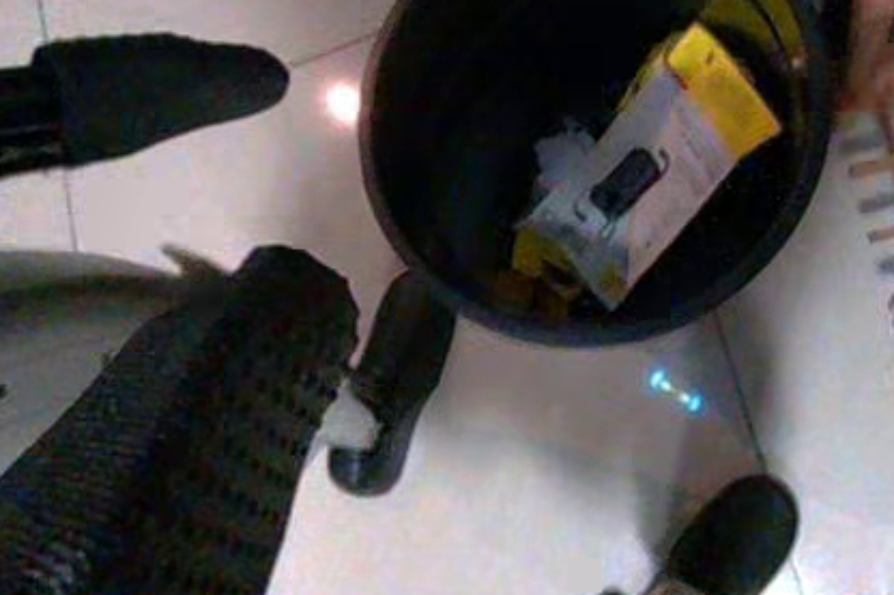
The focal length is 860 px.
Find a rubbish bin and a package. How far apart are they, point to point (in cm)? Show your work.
Rubbish bin: at (536, 11), depth ≈ 55.6 cm
Package: at (693, 112), depth ≈ 56.8 cm
Offset in the image plane ≈ 12.1 cm
Depth offset = 56.8 - 55.6 = 1.2 cm
Distance = √(offset in the image plane² + depth offset²) = √(12.1² + 1.2²) = 12.2 cm
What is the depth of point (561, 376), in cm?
67.3
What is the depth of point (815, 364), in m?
0.626
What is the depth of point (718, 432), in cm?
63.7
